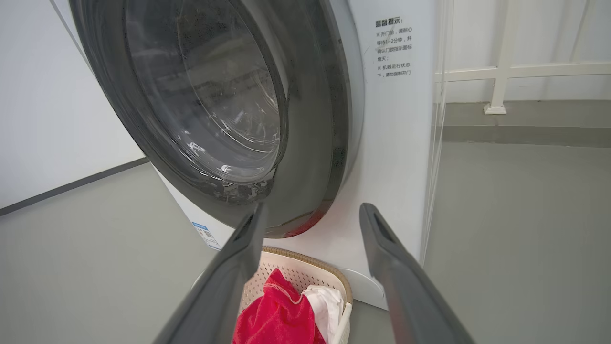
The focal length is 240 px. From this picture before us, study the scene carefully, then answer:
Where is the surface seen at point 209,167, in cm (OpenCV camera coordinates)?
(-18.4, -0.7, 44.7)

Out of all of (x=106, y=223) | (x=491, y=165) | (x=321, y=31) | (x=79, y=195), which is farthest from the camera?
(x=79, y=195)

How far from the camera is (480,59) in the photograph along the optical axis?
90.6 cm

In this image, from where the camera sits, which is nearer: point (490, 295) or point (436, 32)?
point (436, 32)

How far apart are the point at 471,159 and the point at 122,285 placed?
4.040 feet

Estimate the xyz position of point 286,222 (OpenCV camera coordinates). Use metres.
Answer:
(-0.030, 0.079, 0.364)

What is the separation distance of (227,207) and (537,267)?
65.2 cm

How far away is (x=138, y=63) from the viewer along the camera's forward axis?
0.391m

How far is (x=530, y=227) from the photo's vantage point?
56.0cm

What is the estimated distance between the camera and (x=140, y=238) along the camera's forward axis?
87.4 cm

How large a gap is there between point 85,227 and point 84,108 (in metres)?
0.703

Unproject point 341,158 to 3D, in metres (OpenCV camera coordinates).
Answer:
(0.038, -0.014, 0.248)

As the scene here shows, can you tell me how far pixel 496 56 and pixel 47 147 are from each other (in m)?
2.221

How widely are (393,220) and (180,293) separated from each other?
61.8 centimetres

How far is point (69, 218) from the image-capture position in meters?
1.154

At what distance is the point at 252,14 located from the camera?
21.1 cm

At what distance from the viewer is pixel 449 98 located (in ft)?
3.305

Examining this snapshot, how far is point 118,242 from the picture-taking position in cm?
88.7

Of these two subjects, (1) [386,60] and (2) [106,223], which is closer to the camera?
(1) [386,60]

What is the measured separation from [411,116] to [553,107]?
107.5cm

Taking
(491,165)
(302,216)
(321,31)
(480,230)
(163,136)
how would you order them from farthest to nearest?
(491,165) → (480,230) → (163,136) → (302,216) → (321,31)

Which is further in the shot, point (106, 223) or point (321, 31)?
point (106, 223)

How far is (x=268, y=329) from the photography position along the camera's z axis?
0.369m
